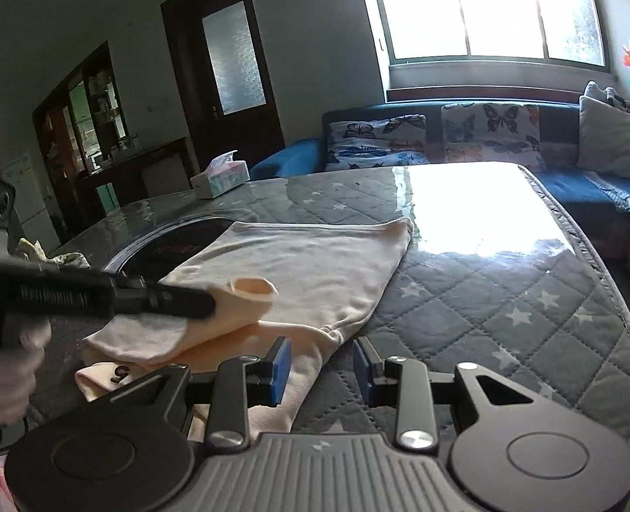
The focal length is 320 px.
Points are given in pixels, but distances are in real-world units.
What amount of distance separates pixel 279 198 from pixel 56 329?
47.5 cm

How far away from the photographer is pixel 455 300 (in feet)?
0.88

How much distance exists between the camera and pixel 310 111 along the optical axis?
215.7 centimetres

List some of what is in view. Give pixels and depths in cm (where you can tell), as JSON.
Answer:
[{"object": "dark round plate", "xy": [176, 243], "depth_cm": 55.3}, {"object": "tissue box", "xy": [220, 173], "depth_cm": 74.1}, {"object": "blue sofa", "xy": [604, 191]}, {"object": "garment", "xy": [313, 261], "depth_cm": 37.2}]

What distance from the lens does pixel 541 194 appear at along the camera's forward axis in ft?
1.39

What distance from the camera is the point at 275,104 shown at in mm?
2213

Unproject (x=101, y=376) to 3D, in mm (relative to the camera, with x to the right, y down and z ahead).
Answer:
(-178, 98, 212)

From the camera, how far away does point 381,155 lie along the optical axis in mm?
1783

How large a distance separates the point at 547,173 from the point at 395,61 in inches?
65.91

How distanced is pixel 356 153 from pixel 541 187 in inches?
58.14

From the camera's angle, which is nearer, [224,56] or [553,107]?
[553,107]

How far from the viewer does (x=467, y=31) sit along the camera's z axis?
2018mm

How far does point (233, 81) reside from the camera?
99.32 inches

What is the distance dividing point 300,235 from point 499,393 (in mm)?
386

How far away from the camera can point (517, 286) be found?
0.853 feet

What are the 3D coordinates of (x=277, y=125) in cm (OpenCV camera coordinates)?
(-28.5, -98.6, 229.8)

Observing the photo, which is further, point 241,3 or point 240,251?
point 241,3

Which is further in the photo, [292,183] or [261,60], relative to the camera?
[261,60]
